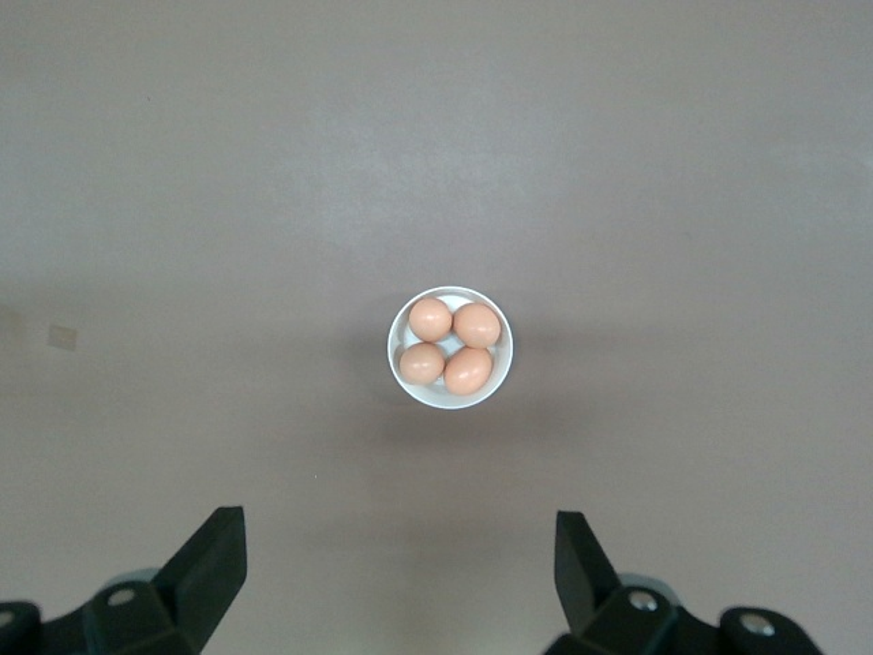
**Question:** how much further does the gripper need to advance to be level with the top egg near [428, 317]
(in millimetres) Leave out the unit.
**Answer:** 336

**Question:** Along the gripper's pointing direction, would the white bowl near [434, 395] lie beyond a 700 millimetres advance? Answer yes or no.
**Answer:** no

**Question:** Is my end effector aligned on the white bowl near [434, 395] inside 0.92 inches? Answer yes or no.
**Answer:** no

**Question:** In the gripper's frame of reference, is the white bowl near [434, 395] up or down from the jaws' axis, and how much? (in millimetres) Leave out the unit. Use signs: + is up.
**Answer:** -46

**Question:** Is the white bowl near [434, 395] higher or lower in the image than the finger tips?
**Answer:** higher

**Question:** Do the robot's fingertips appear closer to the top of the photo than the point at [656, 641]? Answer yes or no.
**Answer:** yes

